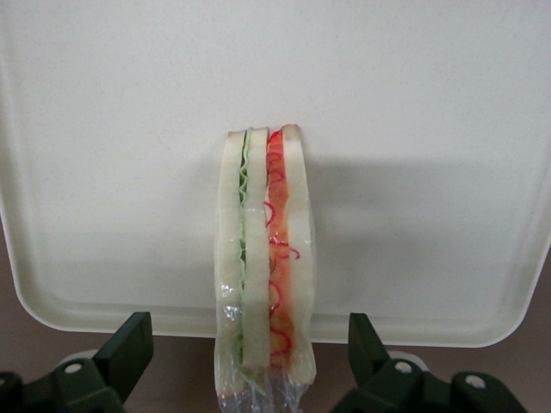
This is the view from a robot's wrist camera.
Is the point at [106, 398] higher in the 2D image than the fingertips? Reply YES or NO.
NO.

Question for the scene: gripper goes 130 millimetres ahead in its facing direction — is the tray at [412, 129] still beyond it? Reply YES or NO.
NO

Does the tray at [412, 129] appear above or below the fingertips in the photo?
The tray at [412, 129] appears above the fingertips in the photo.

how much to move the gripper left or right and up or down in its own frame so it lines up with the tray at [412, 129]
Move 0.099 metres to the right and 0.095 metres up.

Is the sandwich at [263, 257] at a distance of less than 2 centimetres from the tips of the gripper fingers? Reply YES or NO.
NO

